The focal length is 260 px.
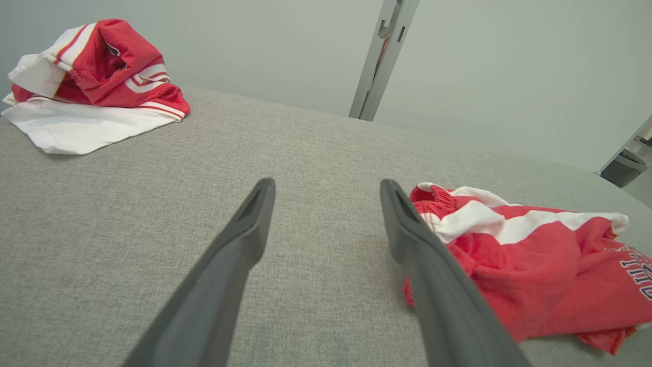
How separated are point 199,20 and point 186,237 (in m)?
0.588

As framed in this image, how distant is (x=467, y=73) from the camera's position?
0.698 metres

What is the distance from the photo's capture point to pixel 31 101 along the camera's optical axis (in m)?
0.252

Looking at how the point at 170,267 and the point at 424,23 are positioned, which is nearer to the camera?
the point at 170,267

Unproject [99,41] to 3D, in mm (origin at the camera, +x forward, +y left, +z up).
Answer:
(246, 232, 146)

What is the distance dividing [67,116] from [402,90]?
2.287 feet

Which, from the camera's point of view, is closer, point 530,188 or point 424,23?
point 530,188

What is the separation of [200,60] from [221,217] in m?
0.571

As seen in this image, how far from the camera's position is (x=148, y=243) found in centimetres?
18.1

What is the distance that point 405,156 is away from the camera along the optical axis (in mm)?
359

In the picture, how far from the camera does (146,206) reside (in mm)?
202

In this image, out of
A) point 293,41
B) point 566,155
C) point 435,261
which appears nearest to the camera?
point 435,261

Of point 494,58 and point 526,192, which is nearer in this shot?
point 526,192

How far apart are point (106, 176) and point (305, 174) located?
6.98 inches

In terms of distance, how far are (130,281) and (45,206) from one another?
99mm

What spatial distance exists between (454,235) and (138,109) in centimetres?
33.7

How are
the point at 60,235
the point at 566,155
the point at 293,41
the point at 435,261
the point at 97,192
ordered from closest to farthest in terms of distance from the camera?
the point at 435,261 < the point at 60,235 < the point at 97,192 < the point at 293,41 < the point at 566,155

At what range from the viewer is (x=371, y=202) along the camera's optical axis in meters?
0.265

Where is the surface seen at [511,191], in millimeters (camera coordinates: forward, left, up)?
(354, -252, -10)

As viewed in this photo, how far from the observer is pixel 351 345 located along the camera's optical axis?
6.58 inches

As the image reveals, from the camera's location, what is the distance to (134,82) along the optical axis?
269 millimetres

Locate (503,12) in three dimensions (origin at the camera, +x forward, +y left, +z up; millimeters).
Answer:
(609, -433, 418)

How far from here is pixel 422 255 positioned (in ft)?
0.238
